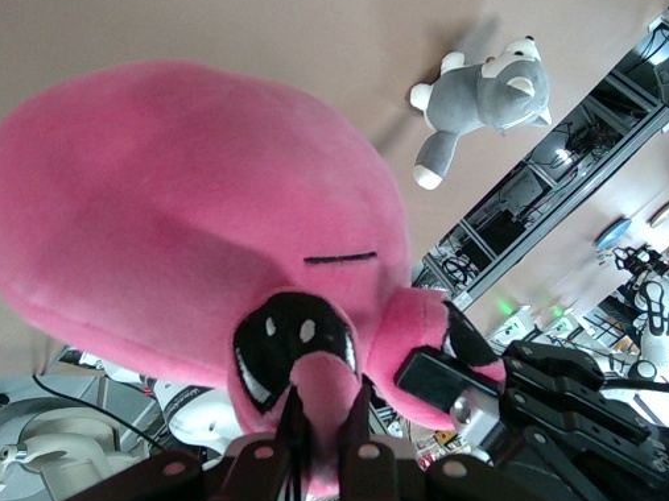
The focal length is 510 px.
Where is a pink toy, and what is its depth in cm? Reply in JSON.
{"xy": [185, 219], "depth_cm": 18.3}
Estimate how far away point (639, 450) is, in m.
0.204
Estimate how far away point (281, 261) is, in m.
0.193
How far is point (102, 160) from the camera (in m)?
0.183
